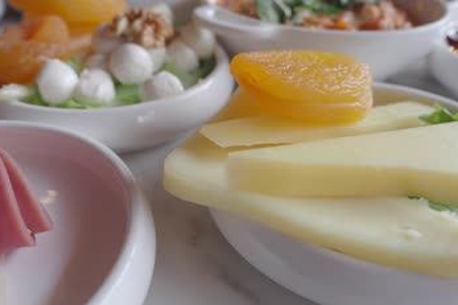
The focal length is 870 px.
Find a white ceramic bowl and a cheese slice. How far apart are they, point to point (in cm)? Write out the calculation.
White ceramic bowl: pixel (126, 116), depth ≈ 31.7 cm
Cheese slice: pixel (310, 131), depth ≈ 27.0 cm
Difference across the image ≈ 6.4 cm
Depth difference = 31.7 - 27.0 = 4.7 cm
Total distance = √(difference across the image² + depth difference²) = √(6.4² + 4.7²) = 7.9 cm
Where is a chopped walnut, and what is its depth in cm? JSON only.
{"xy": [141, 28], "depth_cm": 35.2}
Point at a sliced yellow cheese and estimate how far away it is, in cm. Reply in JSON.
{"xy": [359, 225], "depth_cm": 24.0}
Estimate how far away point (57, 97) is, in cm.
32.4
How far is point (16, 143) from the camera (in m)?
0.291
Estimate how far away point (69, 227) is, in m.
0.265
